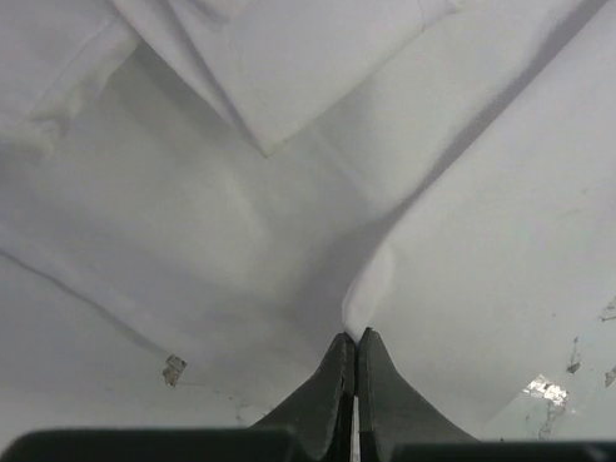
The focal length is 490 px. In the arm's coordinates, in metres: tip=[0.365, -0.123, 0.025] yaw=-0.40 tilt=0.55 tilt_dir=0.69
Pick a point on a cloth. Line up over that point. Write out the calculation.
Cloth: at (39, 45)
Spot straight below the gripper: (349, 329)
Gap right in the image ≈ -0.063 m
Gap up in the image ≈ 0.081 m
Image right, in the arm's axes = (cos(yaw), sin(yaw)) = (cos(-0.40), sin(-0.40)) = (0.921, -0.389)
Image up, in the arm's axes = (-sin(yaw), cos(yaw)) = (0.389, 0.921)
Move = gap right × image right + gap up × image up = -0.063 × (0.921, -0.389) + 0.081 × (0.389, 0.921) = (-0.027, 0.099) m
New position = tip + move = (0.365, -0.123) + (-0.027, 0.099) = (0.338, -0.024) m
Distance to move = √((-0.027)² + 0.099²) = 0.103 m
Lined up already (within 0.02 m)? 0.103 ≥ 0.02, so no
